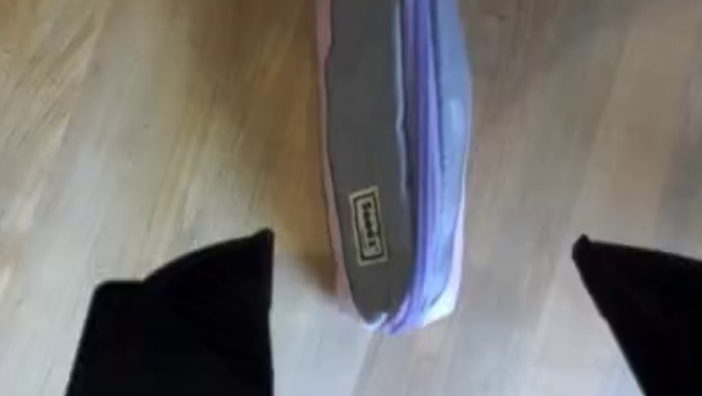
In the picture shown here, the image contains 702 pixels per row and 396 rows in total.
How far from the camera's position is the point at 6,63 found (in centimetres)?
40.9

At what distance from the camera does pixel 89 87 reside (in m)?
0.409

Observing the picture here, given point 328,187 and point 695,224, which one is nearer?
point 328,187

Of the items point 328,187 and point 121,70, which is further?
point 121,70

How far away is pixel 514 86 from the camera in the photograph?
41.8 centimetres

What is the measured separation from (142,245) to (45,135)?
98 mm

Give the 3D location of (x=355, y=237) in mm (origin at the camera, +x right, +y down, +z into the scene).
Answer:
(2, 20, 339)

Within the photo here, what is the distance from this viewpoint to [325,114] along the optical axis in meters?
0.373

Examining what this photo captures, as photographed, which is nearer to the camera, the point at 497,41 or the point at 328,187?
the point at 328,187

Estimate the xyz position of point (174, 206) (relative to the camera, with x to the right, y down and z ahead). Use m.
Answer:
(-0.112, 0.005, 0.400)

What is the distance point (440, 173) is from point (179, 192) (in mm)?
176

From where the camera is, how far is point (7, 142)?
0.402m

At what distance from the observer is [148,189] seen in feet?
1.315

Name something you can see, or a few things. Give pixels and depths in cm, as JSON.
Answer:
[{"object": "bag", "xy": [397, 121], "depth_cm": 31.7}]

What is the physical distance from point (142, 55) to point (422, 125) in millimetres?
206

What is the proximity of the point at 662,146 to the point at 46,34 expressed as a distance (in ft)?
1.297

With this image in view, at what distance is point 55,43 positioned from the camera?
1.353 feet

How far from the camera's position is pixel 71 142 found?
15.88 inches
